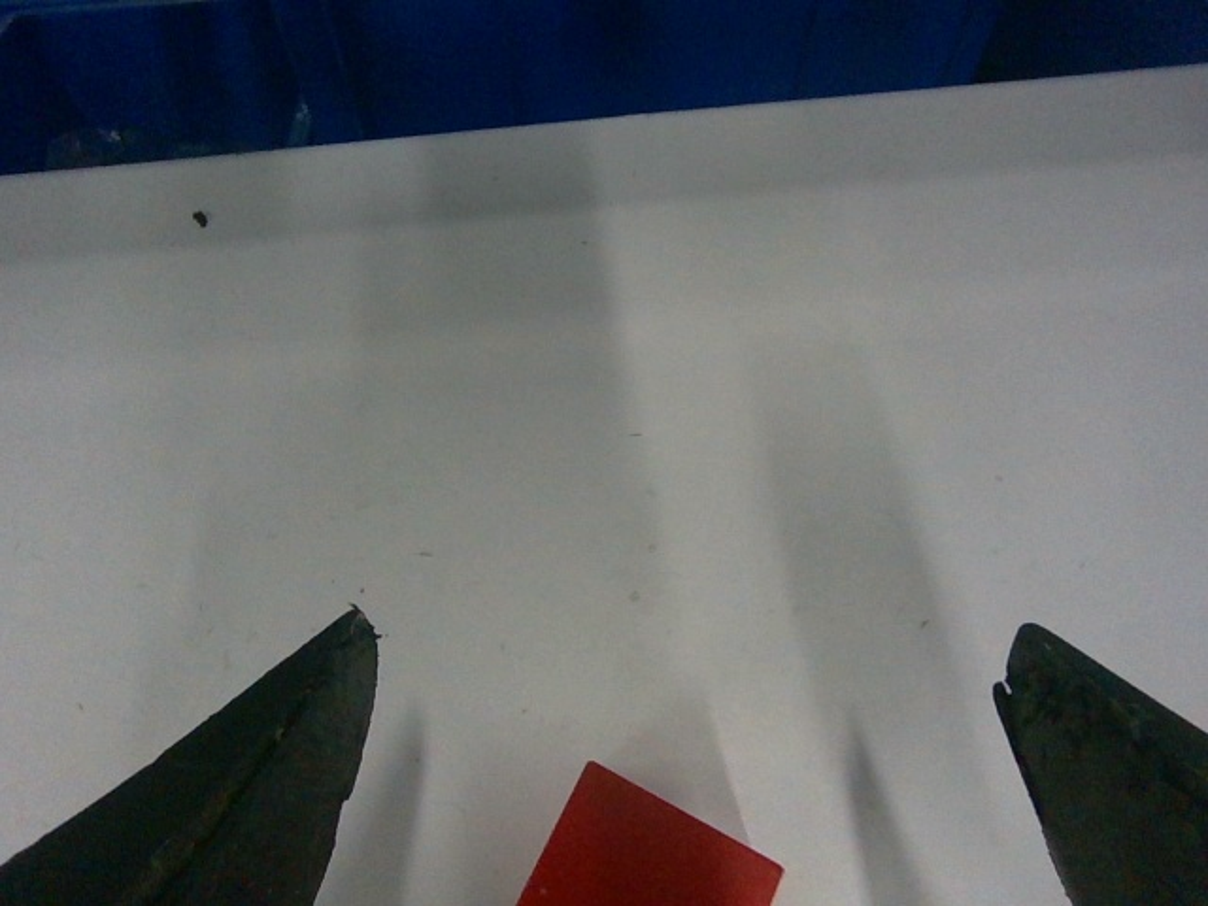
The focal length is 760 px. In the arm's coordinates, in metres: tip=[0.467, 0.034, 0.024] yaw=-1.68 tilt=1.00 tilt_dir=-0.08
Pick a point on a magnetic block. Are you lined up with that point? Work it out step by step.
Magnetic block: at (652, 855)
Where the gripper would land if it went straight down: (682, 716)
Gap right in the image ≈ -0.006 m
Gap up in the image ≈ -0.026 m
Image right, in the arm's axes = (cos(yaw), sin(yaw)) = (cos(-1.68), sin(-1.68)) = (-0.109, -0.994)
Image up, in the arm's axes = (-sin(yaw), cos(yaw)) = (0.994, -0.109)
Move = gap right × image right + gap up × image up = -0.006 × (-0.109, -0.994) + (-0.026) × (0.994, -0.109) = (-0.025, 0.009) m
Goal = tip + move = (0.467, 0.034) + (-0.025, 0.009) = (0.442, 0.043) m
Distance to move = √((-0.025)² + 0.009²) = 0.027 m
Lined up (within 0.02 m)? 0.027 ≥ 0.02, so no
